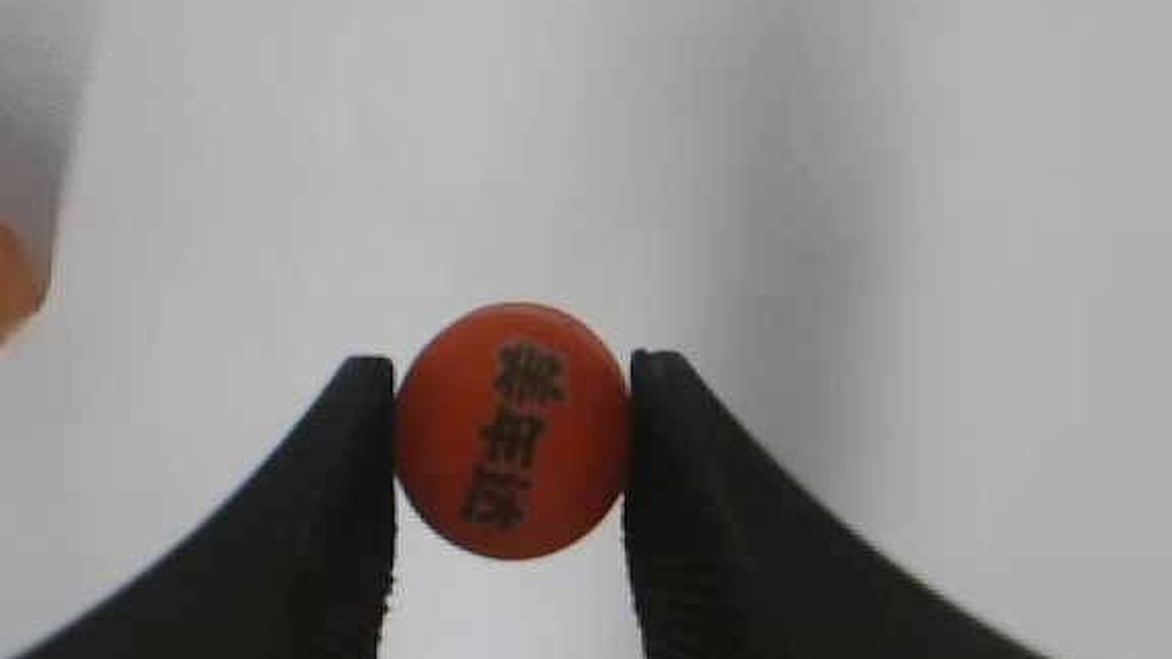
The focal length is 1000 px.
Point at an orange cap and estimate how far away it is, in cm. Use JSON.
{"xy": [513, 403], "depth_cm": 11.5}
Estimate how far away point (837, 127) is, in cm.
38.0
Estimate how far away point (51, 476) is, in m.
0.39
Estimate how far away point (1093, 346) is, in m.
0.37
